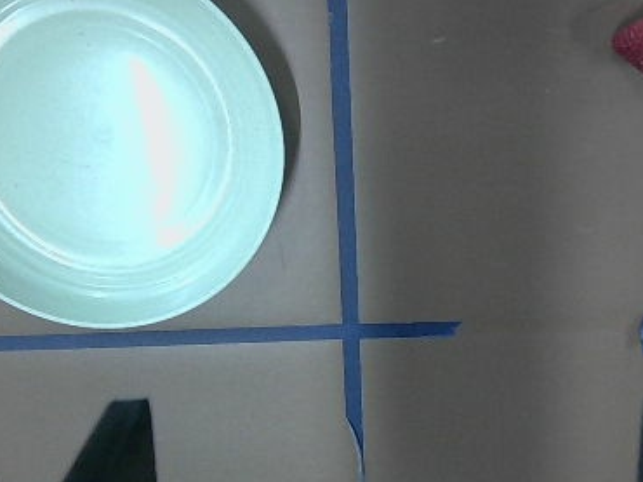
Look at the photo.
Q1. Give me the range from the camera to the spot at pixel [459, 291]. Tell me briefly.
A1. From the viewpoint of this photo, the spot at pixel [459, 291] is 46 cm away.

Q2. camera to the spot at pixel [298, 167] distance pls
Tell me briefly.
A2. The camera sees the spot at pixel [298, 167] at a depth of 44 cm.

Q3. Compute the depth of the spot at pixel [306, 2] in camera coordinates. Tell me briefly.
A3. The camera sees the spot at pixel [306, 2] at a depth of 41 cm.

Q4. How far away from the viewer does the spot at pixel [572, 373] sit? Tell me briefly.
A4. The camera sees the spot at pixel [572, 373] at a depth of 48 cm.

Q5. Let me check the distance from the spot at pixel [572, 373] to the spot at pixel [459, 291]. Tell me briefly.
A5. Going straight from the spot at pixel [572, 373] to the spot at pixel [459, 291] covers 9 cm.

Q6. Next, the distance between the spot at pixel [298, 167] and the spot at pixel [423, 82]. Tell me briefly.
A6. From the spot at pixel [298, 167] to the spot at pixel [423, 82] it is 8 cm.

Q7. Check whether the distance from the camera to the spot at pixel [511, 113] is below 70 cm.
A7. Yes.

